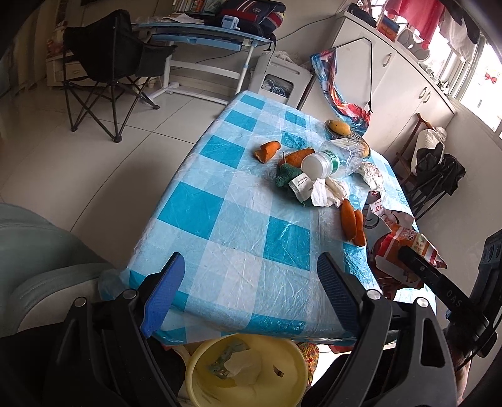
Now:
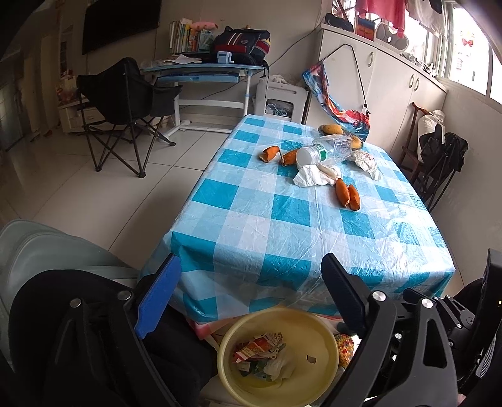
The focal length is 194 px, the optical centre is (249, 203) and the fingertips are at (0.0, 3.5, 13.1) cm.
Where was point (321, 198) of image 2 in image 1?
[324, 225]
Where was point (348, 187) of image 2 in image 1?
[355, 212]
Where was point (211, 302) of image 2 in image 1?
[179, 331]
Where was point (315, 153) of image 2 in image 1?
[326, 163]
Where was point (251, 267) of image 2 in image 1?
[232, 325]
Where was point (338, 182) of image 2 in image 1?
[345, 205]
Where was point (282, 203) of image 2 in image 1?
[278, 231]
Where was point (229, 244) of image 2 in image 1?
[205, 298]
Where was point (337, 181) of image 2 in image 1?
[344, 202]
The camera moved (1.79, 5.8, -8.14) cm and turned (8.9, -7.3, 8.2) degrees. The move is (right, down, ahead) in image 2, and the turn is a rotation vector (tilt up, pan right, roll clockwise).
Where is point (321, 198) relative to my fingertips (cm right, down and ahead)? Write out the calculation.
In image 1: (324, 225)
Lens distortion: small
Corrected for the turn = (324, 225) rotated by (-8.9, 7.3, -8.2) degrees = (361, 245)
Shift in y = 245 - 198 = 47 px
Pixels from centre = 245 - 203 = 42 px
Depth = (focal length * move down - pixels from centre * move ahead) / shift = (194 * 5.8 - 42 * (-8.14)) / 47 = (1125.2 - (-341.88)) / 47 = 1467.08 / 47 = 31.2 cm
Right of the camera: about 12.1 cm
Down from the camera: about -0.9 cm
From the fingertips = (right, down, depth) - fingertips = (12.1, -0.9, 31.2) - (0.0, 3.5, 13.1) = (12.1, -4.4, 18.1) cm
Would closing now pinch that exact spot? no
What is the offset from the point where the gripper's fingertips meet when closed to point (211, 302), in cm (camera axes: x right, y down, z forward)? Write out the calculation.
In image 1: (179, 331)
Lens distortion: too large to triangulate
Depth: about 26.3 cm
Right of the camera: about -5.9 cm
Down from the camera: about 15.1 cm
From the fingertips = (right, down, depth) - fingertips = (-5.9, 15.1, 26.3) - (0.0, 3.5, 13.1) = (-5.9, 11.6, 13.2) cm
Would closing now pinch that exact spot? no
